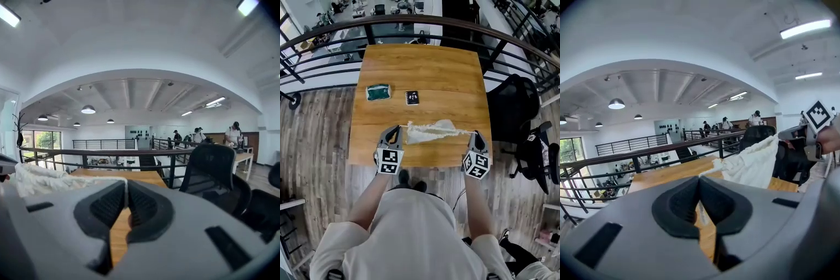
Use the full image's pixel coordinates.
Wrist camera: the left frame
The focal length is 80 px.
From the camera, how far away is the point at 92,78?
98.3 cm

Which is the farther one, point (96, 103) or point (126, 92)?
point (96, 103)

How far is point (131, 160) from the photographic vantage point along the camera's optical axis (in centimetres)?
647.8

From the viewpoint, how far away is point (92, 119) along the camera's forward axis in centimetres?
602.0

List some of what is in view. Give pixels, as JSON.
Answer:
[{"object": "bag", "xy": [39, 178]}]

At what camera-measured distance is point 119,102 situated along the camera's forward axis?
529.4 cm

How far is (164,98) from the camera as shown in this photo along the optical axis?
15.694 feet

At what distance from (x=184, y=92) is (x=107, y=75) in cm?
406.4

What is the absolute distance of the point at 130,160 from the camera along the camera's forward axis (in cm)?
650.5

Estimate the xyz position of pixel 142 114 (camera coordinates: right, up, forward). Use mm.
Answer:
(221, 2013, 6548)

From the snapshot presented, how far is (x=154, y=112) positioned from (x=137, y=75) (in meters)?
5.775

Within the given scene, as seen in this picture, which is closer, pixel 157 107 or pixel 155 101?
pixel 155 101

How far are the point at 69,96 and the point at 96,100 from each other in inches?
65.04

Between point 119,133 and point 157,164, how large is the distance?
3.728 metres

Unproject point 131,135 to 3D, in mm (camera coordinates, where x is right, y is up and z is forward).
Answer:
(-678, 374, 6575)

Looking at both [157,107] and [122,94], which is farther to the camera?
[157,107]

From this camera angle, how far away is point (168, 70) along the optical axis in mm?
998

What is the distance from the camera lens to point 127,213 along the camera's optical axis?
1.214ft
